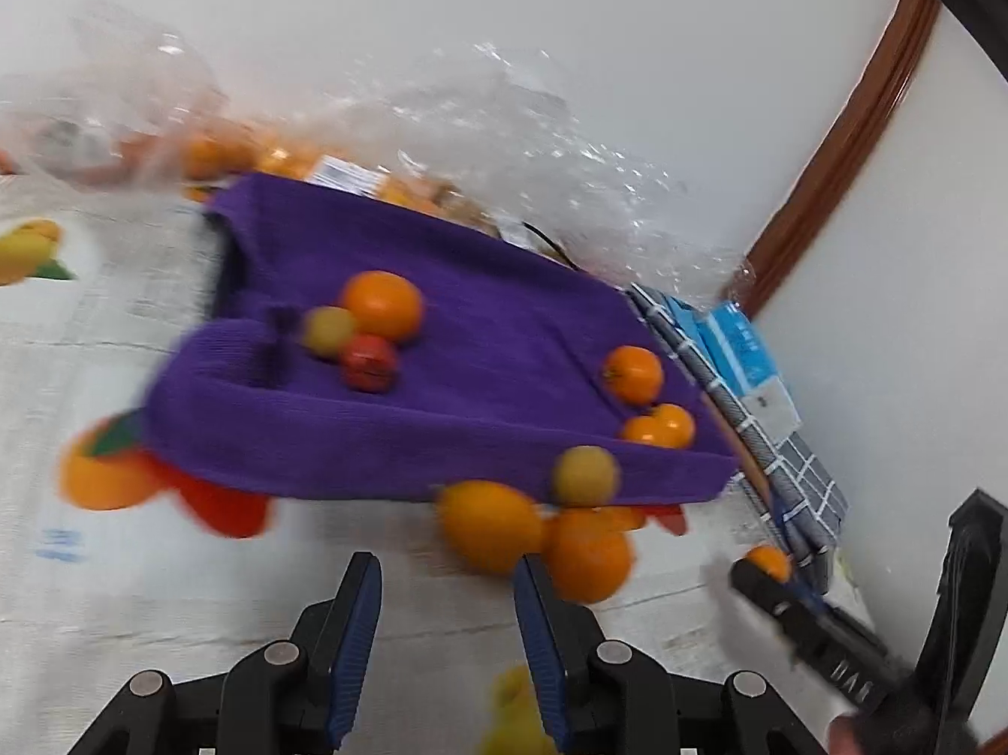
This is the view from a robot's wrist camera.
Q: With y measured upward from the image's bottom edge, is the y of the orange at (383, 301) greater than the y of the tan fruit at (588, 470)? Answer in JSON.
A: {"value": "yes"}
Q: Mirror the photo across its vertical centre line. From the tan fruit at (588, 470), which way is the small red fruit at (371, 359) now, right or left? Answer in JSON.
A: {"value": "right"}
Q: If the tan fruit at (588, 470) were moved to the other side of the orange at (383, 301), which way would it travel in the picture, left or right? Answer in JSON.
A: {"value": "left"}
